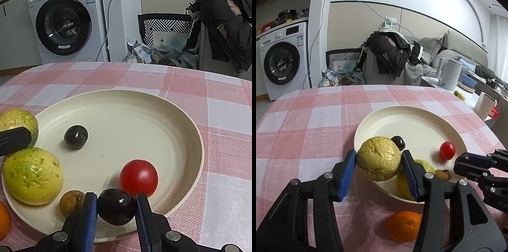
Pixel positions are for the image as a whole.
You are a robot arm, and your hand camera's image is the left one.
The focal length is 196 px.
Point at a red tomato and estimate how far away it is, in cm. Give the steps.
Position in the image: (139, 177)
Opposite edges: (118, 178), (158, 178)
Apparent size = 158 - 118 = 40 px
True size ≈ 2.9 cm
Depth = focal length × true size / apparent size = 196 × 2.9 / 40 = 14.2 cm
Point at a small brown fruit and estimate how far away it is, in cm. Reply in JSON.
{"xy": [72, 202], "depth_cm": 13.0}
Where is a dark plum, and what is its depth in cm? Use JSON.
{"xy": [116, 206], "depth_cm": 11.1}
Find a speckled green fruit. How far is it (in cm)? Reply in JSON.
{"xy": [33, 175], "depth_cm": 13.0}
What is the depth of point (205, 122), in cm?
21.3
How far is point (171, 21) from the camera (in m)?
1.305
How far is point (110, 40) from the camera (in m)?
1.191
